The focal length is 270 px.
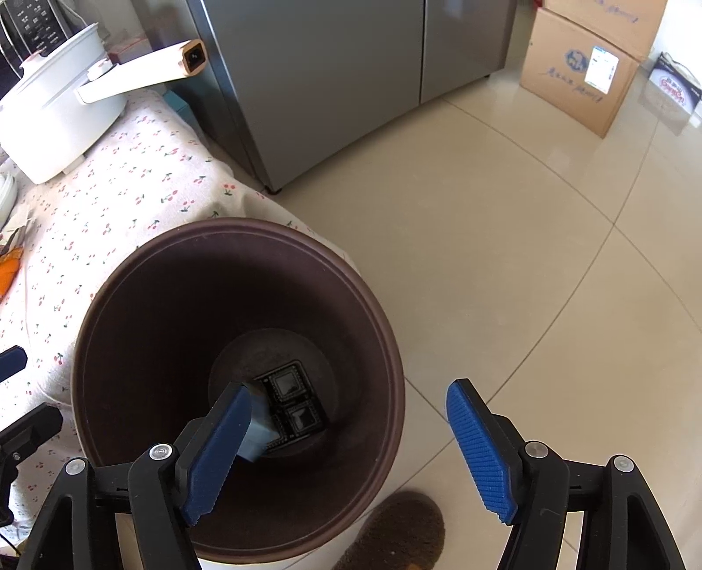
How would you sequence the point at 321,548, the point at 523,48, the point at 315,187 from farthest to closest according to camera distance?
the point at 523,48, the point at 315,187, the point at 321,548

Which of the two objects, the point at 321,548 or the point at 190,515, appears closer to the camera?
the point at 190,515

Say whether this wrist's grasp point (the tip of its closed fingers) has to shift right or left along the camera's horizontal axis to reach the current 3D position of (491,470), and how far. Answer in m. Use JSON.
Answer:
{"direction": "right", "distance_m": 0.037}

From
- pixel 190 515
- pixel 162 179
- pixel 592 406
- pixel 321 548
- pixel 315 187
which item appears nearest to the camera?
pixel 190 515

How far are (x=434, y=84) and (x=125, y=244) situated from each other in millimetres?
726

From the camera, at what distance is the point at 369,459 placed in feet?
0.684

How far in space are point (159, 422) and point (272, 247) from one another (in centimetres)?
22.8

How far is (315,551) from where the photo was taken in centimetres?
38.5

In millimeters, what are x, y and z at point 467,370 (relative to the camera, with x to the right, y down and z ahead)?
(179, 117, 468)

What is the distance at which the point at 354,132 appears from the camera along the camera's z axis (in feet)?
1.940

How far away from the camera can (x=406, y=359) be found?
0.483 metres

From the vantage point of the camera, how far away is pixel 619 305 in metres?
0.496

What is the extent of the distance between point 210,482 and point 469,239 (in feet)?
1.880

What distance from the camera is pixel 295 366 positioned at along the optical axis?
1.517ft

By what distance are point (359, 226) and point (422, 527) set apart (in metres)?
0.508

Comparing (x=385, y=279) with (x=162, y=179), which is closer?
(x=162, y=179)

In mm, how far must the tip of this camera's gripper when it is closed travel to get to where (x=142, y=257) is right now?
196

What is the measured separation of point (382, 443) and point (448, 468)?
298 mm

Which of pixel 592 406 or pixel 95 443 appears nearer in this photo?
pixel 95 443

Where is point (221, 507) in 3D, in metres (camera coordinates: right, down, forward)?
(-0.118, 0.194, 0.227)

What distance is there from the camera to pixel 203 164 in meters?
0.264

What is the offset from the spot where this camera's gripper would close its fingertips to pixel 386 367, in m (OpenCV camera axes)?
(0.022, 0.012, 0.081)

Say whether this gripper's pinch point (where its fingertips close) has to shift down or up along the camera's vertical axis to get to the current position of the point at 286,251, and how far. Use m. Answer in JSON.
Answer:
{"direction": "up", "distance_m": 0.069}

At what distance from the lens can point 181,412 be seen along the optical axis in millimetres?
336

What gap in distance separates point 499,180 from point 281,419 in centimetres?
63.3

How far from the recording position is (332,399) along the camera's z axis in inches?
18.15

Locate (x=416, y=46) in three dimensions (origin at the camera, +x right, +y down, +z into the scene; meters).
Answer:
(0.132, -0.507, 0.503)
